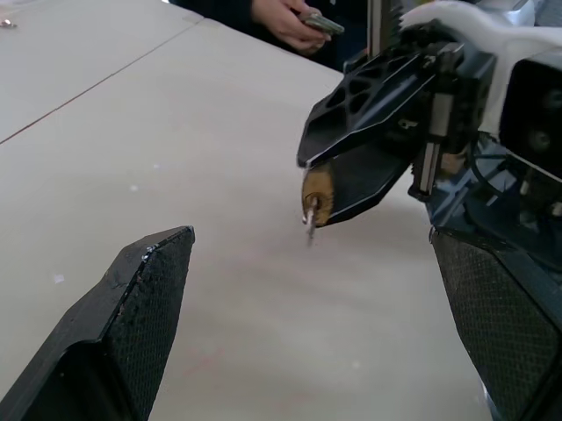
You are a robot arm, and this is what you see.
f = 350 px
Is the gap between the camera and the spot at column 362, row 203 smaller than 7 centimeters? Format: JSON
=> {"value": false}
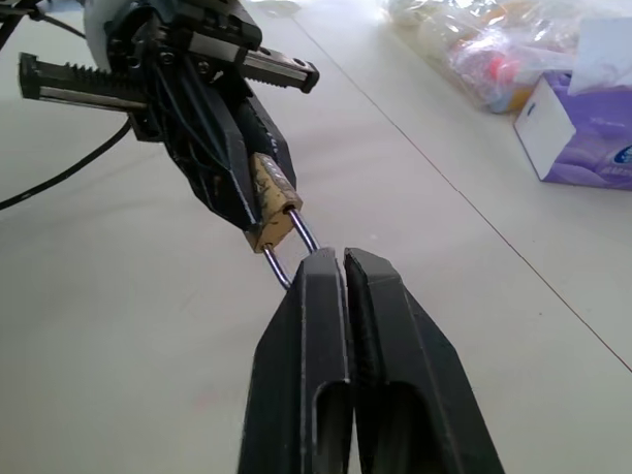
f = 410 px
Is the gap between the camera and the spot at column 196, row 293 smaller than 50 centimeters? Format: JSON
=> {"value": true}
